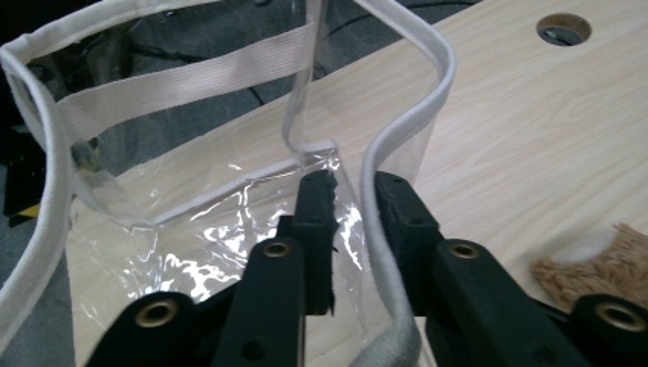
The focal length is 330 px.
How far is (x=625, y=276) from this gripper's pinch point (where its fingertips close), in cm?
21.1

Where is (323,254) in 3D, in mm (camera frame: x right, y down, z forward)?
(0, 17, 80)

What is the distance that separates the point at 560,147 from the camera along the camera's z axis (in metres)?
0.286

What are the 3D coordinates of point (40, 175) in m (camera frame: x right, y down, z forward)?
(-1.048, -0.033, 1.215)

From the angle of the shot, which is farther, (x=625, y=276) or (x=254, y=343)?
(x=625, y=276)

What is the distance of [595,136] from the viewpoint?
0.934 ft

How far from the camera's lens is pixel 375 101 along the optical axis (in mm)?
349

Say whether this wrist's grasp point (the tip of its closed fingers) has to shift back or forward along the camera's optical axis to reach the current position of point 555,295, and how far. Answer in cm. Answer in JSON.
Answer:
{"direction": "forward", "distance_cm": 10.9}

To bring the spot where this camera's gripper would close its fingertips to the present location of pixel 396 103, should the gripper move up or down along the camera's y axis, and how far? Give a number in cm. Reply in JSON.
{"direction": "up", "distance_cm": 9.1}

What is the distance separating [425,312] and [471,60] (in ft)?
1.097

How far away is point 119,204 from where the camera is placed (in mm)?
340

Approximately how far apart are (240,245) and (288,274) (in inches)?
9.75

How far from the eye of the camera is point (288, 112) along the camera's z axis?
358 mm

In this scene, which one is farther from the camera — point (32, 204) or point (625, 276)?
point (32, 204)

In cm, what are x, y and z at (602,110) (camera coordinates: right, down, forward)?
(25.0, -6.6, 29.5)

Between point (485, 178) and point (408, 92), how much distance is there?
0.120 meters

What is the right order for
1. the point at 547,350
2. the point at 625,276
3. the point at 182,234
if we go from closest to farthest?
the point at 547,350 < the point at 625,276 < the point at 182,234

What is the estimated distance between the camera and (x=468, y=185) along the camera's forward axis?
0.285 m

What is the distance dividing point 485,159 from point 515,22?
0.595 ft

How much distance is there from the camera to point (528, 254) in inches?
9.94

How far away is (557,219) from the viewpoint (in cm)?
26.0

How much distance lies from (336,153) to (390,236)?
0.248 m

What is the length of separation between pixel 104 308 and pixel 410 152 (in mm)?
310

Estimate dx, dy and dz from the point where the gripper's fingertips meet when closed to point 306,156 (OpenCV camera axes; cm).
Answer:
(-2.7, -3.5, 22.1)

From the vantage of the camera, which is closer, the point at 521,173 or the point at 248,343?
the point at 248,343

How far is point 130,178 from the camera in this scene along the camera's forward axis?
0.354 m

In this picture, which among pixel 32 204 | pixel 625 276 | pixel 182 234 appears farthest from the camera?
pixel 32 204
